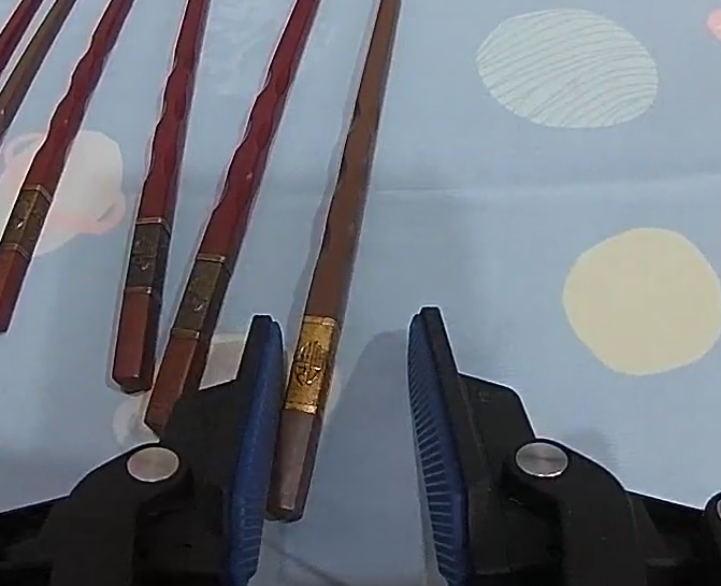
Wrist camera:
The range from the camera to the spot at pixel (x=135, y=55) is 184 millimeters.
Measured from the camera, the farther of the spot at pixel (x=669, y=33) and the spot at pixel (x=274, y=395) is the spot at pixel (x=669, y=33).
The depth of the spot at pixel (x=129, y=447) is 128 millimeters.
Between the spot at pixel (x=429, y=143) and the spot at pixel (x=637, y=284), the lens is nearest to the spot at pixel (x=637, y=284).
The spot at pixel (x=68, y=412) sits 132 millimeters from the camera.
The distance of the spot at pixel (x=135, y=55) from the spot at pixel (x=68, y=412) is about 111 millimeters.
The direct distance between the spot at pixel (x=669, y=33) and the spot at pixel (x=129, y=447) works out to 174 millimeters.
